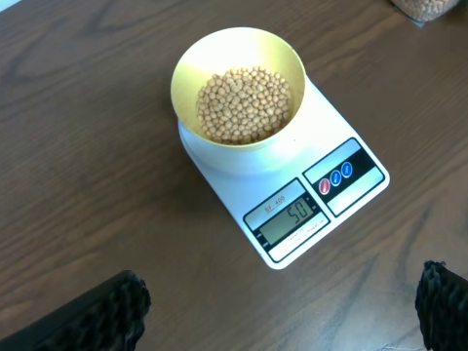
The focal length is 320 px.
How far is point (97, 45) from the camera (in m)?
0.39
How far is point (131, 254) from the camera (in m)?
0.32
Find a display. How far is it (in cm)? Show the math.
Position in the image: (295, 214)
Opposite edges: (265, 236), (307, 205)
Span in the image = √((307 − 265)² + (236 − 205)²) = 52 px
True span ≈ 5.1 cm
Distance from the camera = focal length × true span ÷ span in the image = 320 × 5.1 ÷ 52 = 31.4 cm
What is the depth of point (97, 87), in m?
0.37
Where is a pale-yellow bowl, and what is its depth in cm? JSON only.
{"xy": [235, 48], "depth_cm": 30.7}
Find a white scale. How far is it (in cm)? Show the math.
Position in the image: (292, 186)
Opposite edges: (223, 201), (340, 114)
Span in the image = √((340 − 223)² + (201 − 114)²) = 146 px
True span ≈ 15.1 cm
Distance from the camera = focal length × true span ÷ span in the image = 320 × 15.1 ÷ 146 = 33.1 cm
